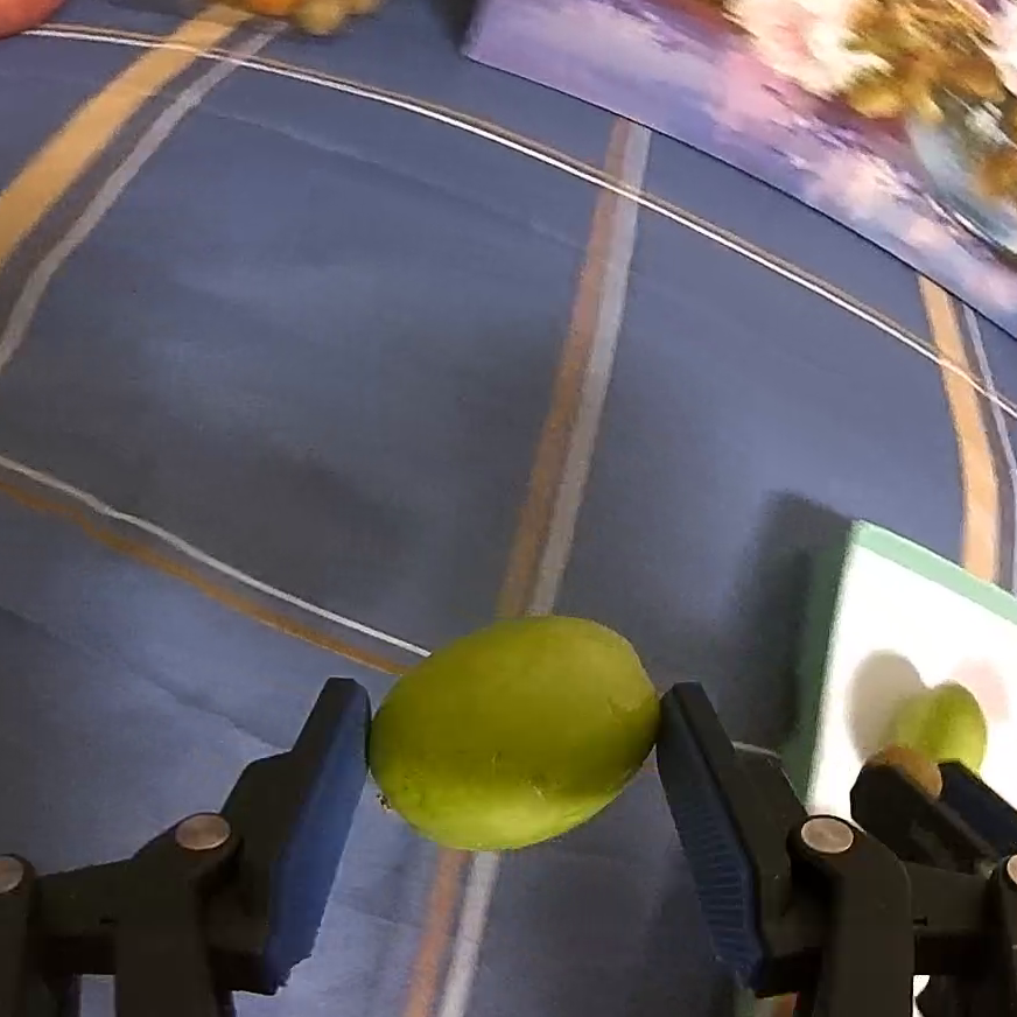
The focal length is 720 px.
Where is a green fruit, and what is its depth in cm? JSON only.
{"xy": [523, 724], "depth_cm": 11.1}
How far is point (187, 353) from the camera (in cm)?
21.6
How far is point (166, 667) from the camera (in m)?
0.180
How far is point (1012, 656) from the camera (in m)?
0.271
